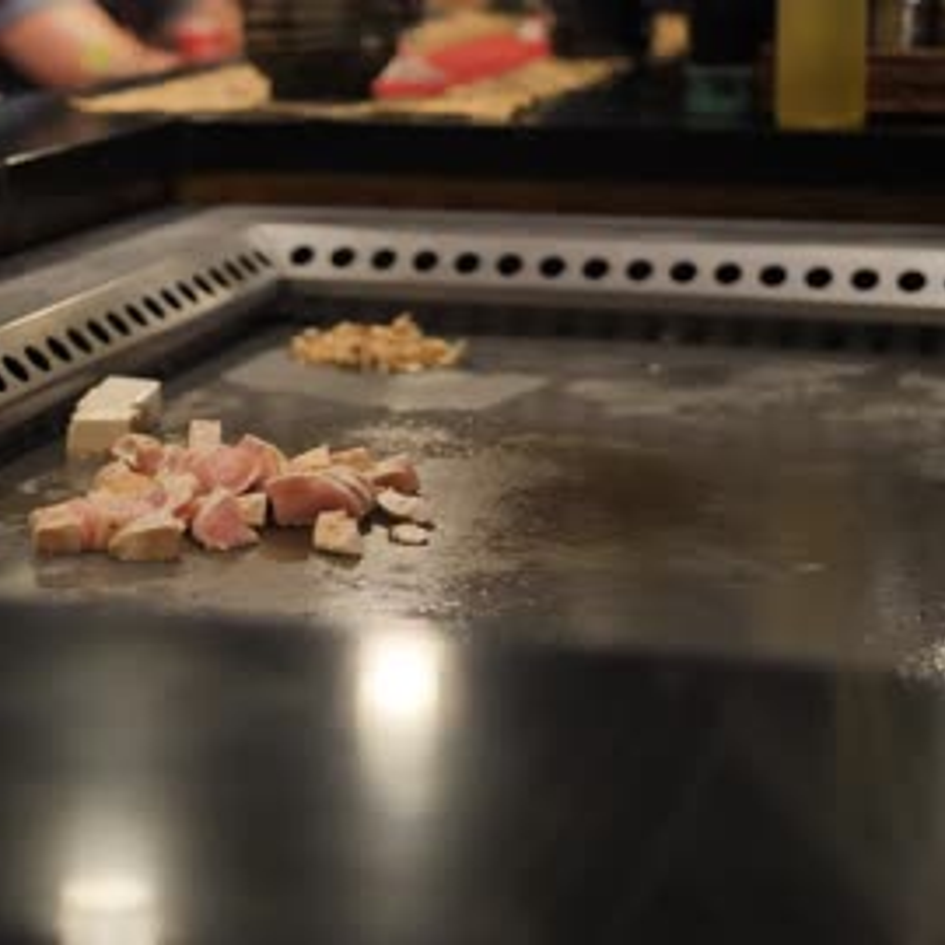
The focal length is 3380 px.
Q: Quick question, how long is the diced raw chicken piece at pixel x=316, y=495? Tell me briefly.
A: Estimated 0.06 meters.
